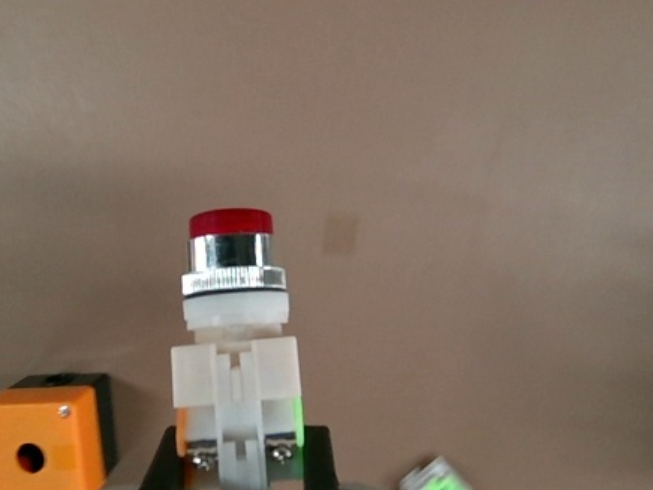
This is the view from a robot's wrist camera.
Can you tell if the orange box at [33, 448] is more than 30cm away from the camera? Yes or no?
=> yes
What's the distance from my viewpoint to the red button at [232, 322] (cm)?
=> Somewhere near 14.1cm.
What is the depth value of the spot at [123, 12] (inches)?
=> Estimated at 16.1in.
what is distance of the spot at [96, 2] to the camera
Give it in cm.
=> I'd say 40.8cm.
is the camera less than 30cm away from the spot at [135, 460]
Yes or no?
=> no
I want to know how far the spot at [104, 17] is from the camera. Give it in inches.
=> Close to 16.1in.
